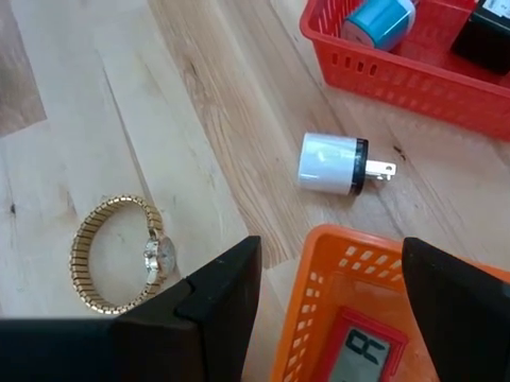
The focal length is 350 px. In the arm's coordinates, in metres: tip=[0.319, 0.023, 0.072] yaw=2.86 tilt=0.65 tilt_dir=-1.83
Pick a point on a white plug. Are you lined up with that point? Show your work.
White plug: at (334, 165)
Spot straight below the gripper: (325, 263)
Offset right in the picture ≈ 0.006 m
Offset up in the picture ≈ 0.050 m
Picture right, in the arm's axes = (cos(yaw), sin(yaw)) = (cos(2.86), sin(2.86)) = (-0.961, 0.278)
Picture up, in the arm's axes = (-sin(yaw), cos(yaw)) = (-0.278, -0.961)
Move = offset right * picture right + offset up * picture up = 0.006 * (-0.961, 0.278) + 0.050 * (-0.278, -0.961) = (-0.020, -0.046) m
Goal = tip + move = (0.319, 0.023) + (-0.020, -0.046) = (0.299, -0.023) m
Distance to move = sqrt((-0.020)^2 + (-0.046)^2) = 0.050 m
Lined up (within 0.02 m)? 0.050 >= 0.02, so no
